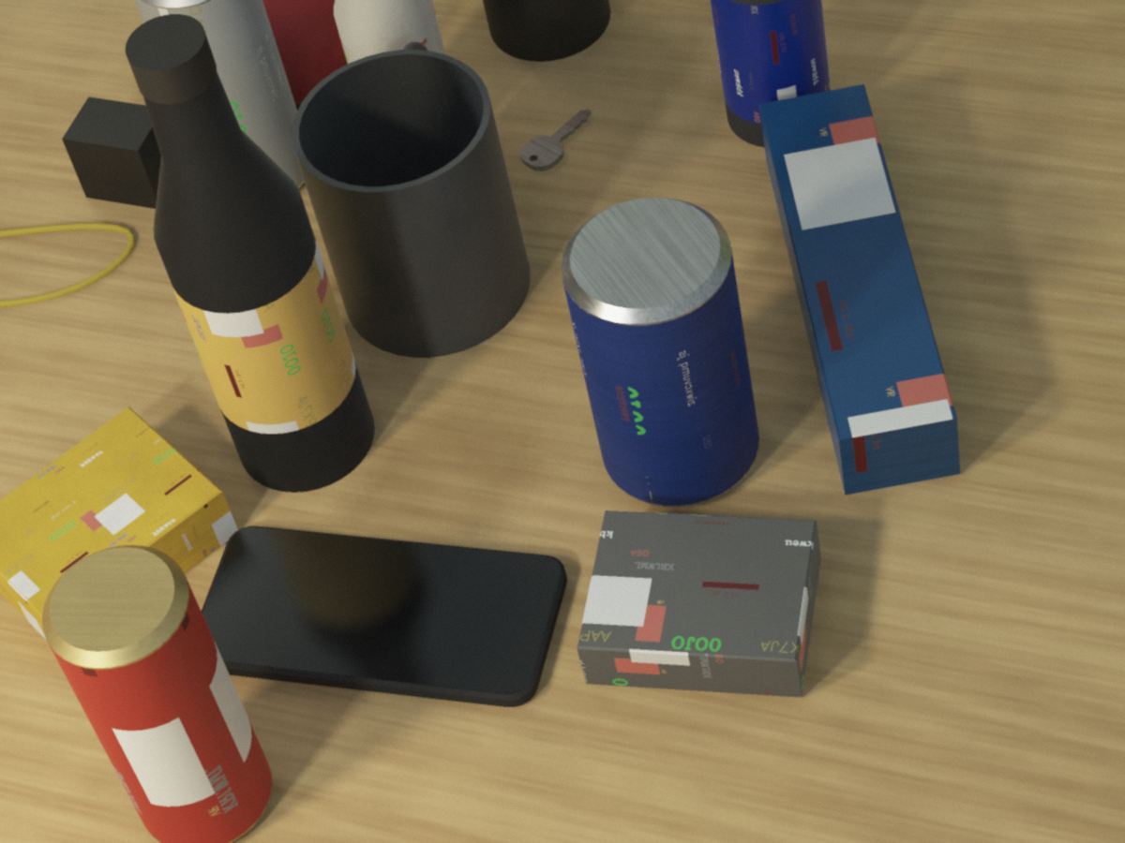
Question: Where along the depth axis is the surface at x=644, y=236, counting from the camera?
Answer: The camera sees the surface at x=644, y=236 at a depth of 1014 millimetres.

Question: How far is the phone at x=384, y=614 to the surface at x=644, y=236?
Answer: The distance from the phone at x=384, y=614 to the surface at x=644, y=236 is 187 millimetres.

Question: The key at x=551, y=145 — depth?
Answer: The depth of the key at x=551, y=145 is 1224 millimetres.

Question: How much distance separates the camera from the surface at x=239, y=429?
Answer: The depth of the surface at x=239, y=429 is 1096 millimetres.

Question: camera to the bottle at x=247, y=273 distance pls
Answer: Seen from the camera, the bottle at x=247, y=273 lies at a depth of 1016 millimetres.

Question: The phone at x=384, y=614 is how far from the camera?
Answer: The phone at x=384, y=614 lies at roughly 1060 millimetres from the camera.

Question: what is distance of the surface at x=670, y=239 to the camera
Answer: In this image, the depth of the surface at x=670, y=239 is roughly 1011 millimetres.

